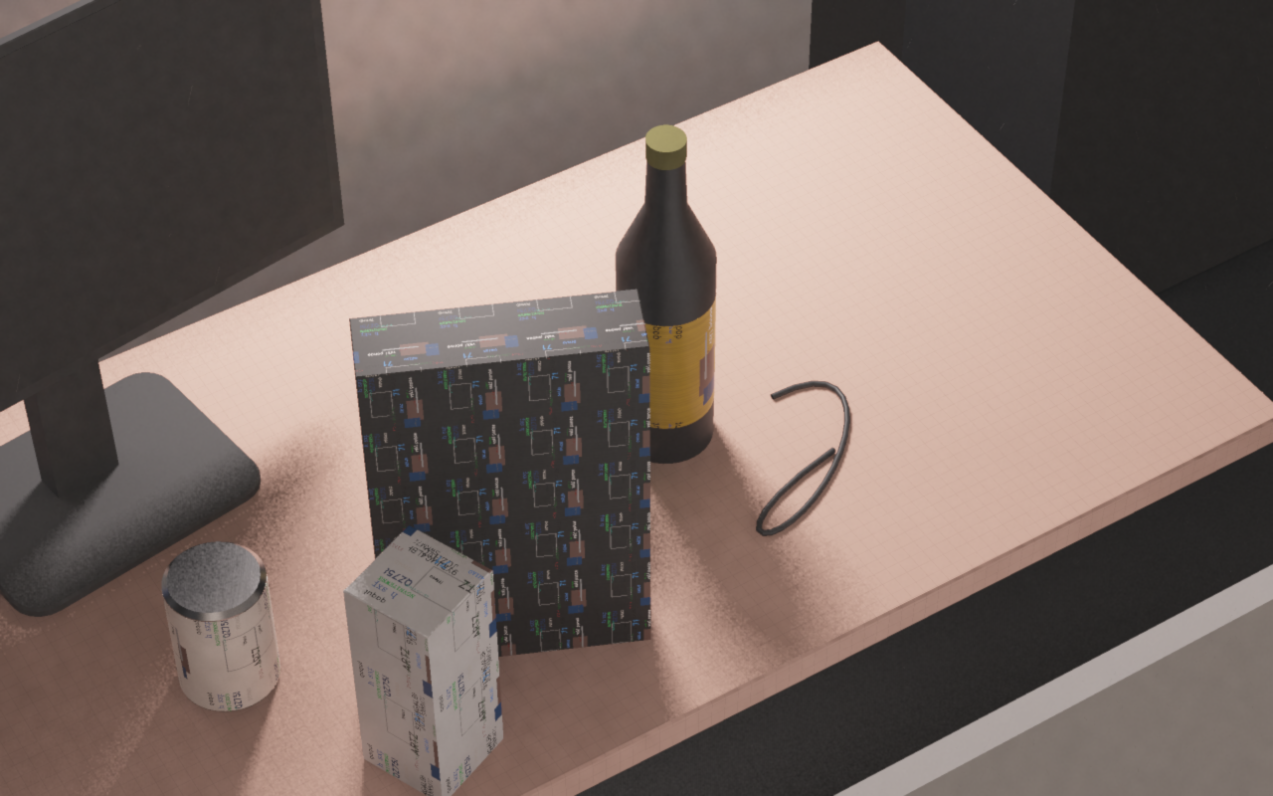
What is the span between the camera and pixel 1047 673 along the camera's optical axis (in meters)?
3.09

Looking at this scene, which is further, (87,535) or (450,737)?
(87,535)

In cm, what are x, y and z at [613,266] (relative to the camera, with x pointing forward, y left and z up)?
(239.3, 2.0, 11.0)

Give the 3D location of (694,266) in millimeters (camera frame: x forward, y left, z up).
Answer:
(2101, -43, 97)

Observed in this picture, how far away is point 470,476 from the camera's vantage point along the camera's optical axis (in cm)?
195.6

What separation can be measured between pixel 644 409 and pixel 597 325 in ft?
0.23

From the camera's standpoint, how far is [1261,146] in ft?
11.22

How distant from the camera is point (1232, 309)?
3.48 m

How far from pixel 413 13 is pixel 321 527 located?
0.50 meters

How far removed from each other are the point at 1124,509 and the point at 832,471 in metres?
0.23

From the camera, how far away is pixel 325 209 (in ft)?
7.23

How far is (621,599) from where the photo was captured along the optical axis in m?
2.07

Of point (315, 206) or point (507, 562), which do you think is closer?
point (507, 562)

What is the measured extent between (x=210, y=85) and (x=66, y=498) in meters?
0.36

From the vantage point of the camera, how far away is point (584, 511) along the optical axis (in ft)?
6.56

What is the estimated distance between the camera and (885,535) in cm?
218.1

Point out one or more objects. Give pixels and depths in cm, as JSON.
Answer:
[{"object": "box", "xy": [425, 663], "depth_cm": 189.7}, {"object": "bottle", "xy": [673, 300], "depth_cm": 210.9}]

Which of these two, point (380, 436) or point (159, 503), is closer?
point (380, 436)
